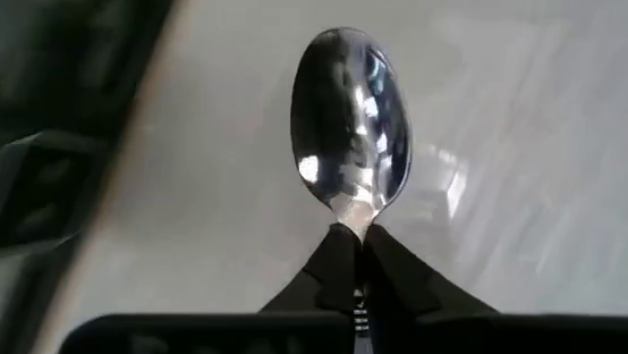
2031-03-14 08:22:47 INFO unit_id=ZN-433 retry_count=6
How far do you reckon the shiny silver spoon @ (350, 119) is from pixel (616, 102), in inches? Tell me briefly.
Answer: Around 4.3 inches, point to point.
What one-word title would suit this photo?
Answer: Spoon
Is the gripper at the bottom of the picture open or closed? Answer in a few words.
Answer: It looks closed.
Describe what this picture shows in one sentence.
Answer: A shiny metal spoon sits at the tips of a black gripper, above a blurry pale surface with a dark area along the left side.
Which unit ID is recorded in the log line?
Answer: The unit ID recorded is ZN-433.
